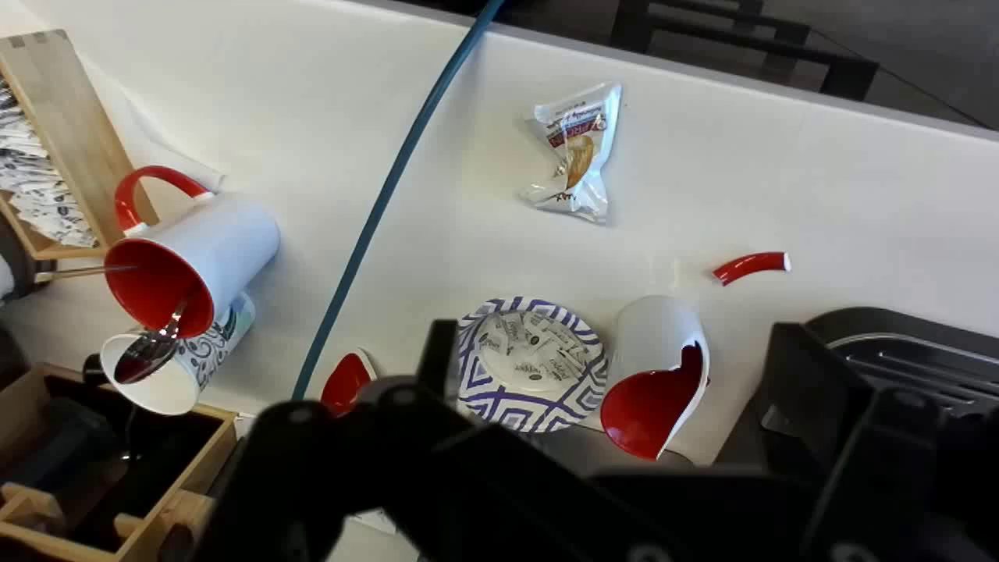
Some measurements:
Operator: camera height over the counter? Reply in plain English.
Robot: The camera is at 42.1 cm.
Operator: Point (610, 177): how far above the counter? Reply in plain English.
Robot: It's 0.0 cm up.
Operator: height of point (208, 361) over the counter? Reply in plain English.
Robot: Its height is 9.0 cm.
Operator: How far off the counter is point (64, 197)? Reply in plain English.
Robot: Its height is 6.2 cm.
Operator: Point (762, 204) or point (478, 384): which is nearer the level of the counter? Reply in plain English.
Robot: It's point (762, 204).
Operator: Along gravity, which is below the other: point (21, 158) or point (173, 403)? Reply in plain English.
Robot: It's point (21, 158).
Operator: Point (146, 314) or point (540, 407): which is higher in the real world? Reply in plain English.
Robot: Point (146, 314) is higher.
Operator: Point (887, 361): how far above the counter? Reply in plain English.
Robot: Its height is 3.9 cm.
